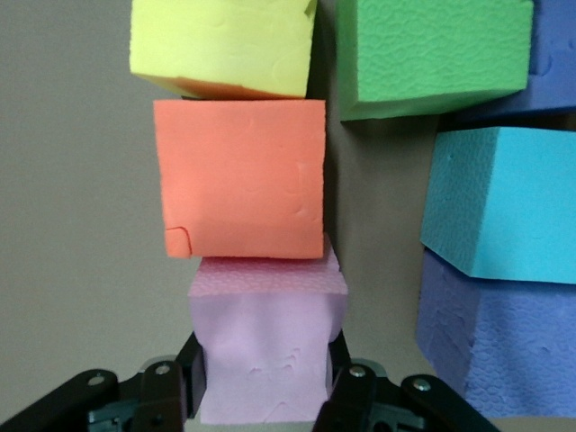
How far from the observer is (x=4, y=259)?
0.644ft

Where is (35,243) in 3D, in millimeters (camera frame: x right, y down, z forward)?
(-144, 13, 194)

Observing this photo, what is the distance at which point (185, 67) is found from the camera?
121 millimetres

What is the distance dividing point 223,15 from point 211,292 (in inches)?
3.79

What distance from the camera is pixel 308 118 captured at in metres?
0.125

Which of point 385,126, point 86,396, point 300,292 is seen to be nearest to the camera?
point 86,396

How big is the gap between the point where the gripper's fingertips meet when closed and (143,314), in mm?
86

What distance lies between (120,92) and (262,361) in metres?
0.148

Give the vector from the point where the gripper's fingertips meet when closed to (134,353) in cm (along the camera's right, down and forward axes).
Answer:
(-8.4, 1.8, 4.5)

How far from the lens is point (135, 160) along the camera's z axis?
0.606ft

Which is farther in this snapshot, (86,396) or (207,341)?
(207,341)

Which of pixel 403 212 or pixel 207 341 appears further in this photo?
pixel 403 212

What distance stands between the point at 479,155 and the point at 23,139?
0.221 metres

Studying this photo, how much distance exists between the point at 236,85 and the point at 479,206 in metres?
0.104

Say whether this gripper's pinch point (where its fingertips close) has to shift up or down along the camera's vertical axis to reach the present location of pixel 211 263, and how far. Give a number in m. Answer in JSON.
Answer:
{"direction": "up", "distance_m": 0.045}

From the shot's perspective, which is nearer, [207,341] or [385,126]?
[207,341]

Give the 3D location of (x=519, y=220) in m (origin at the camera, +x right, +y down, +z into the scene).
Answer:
(0.089, 0.000, 0.134)

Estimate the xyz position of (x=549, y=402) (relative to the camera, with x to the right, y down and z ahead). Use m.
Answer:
(0.111, 0.078, 0.149)

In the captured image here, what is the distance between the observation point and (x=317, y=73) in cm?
17.6

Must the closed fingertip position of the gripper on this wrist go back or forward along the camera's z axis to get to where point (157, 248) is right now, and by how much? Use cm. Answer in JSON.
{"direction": "forward", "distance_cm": 3.1}

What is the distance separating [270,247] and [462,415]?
0.080m

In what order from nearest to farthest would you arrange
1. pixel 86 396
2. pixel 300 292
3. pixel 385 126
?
1. pixel 86 396
2. pixel 300 292
3. pixel 385 126

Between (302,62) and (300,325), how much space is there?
9.5cm

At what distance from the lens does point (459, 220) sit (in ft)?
0.499

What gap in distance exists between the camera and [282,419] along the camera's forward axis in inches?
5.62

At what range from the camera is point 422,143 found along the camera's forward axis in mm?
183

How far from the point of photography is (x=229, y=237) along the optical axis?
0.134m
